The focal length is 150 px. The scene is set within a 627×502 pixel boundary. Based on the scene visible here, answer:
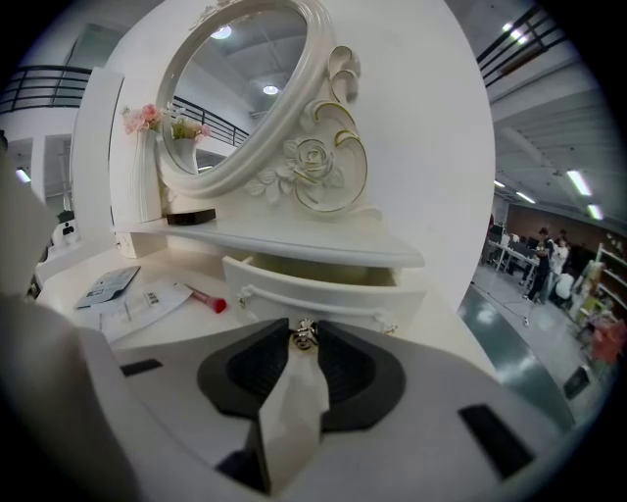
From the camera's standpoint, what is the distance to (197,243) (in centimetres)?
31.2

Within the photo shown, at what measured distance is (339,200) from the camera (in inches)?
8.75

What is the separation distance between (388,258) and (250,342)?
0.377 feet

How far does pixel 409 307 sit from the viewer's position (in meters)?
0.105

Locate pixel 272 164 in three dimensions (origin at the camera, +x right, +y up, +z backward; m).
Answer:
(-0.061, 0.148, -0.229)

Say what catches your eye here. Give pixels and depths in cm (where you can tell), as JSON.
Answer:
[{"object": "red-tipped tube", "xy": [207, 300], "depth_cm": 16.3}, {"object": "little metal drawer knob", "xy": [304, 333]}]

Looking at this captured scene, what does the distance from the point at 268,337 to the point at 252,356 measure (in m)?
0.016

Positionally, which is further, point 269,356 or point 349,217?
point 349,217

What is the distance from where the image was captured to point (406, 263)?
113 millimetres

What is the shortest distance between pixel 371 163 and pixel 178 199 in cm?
43.7

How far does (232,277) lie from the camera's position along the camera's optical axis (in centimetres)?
12.5

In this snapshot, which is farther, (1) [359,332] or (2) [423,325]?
(2) [423,325]

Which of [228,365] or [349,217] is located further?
[349,217]

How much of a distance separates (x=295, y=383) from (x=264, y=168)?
29.4cm

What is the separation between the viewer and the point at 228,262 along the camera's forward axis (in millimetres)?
123

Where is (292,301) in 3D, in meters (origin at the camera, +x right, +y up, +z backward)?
(-0.012, -0.039, -0.110)

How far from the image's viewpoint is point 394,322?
0.348 ft

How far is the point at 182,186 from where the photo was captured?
0.870 ft
